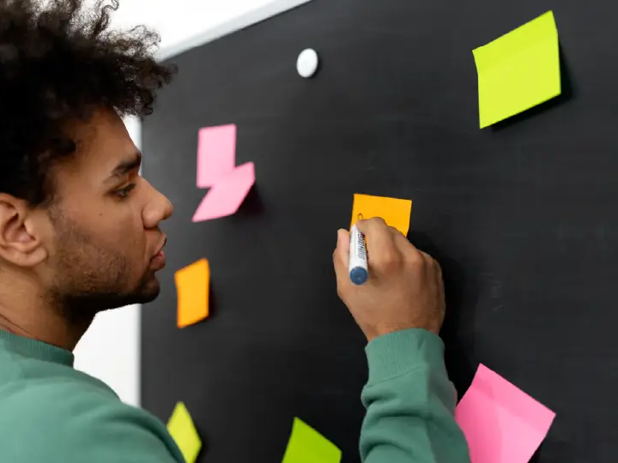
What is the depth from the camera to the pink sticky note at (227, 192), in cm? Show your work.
Edges: (192, 220), (253, 162)
Physical span across the view ≈ 12.9 cm
Apparent span = √((253 - 192)² + (220 - 162)²) = 84 px
Focal length ≈ 630 px
Depth = focal length × physical span / apparent span = 630 × 12.9 / 84 = 96.8 cm
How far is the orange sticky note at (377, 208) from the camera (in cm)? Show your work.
Edges: (351, 211), (410, 218)
Physical span across the view ≈ 7.1 cm
Apparent span = √((410 - 351)² + (218 - 211)²) = 59 px
Depth = focal length × physical span / apparent span = 630 × 7.1 / 59 = 75.8 cm
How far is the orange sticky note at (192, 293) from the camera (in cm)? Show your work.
Edges: (192, 263), (195, 324)
Physical span across the view ≈ 10.1 cm
Apparent span = √((195 - 192)² + (324 - 263)²) = 61 px
Depth = focal length × physical span / apparent span = 630 × 10.1 / 61 = 104.3 cm
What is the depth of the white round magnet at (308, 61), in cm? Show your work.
Edges: (307, 48), (307, 78)
Physical span across the view ≈ 4.0 cm
Apparent span = 78 - 48 = 30 px
Depth = focal length × physical span / apparent span = 630 × 4.0 / 30 = 84.0 cm
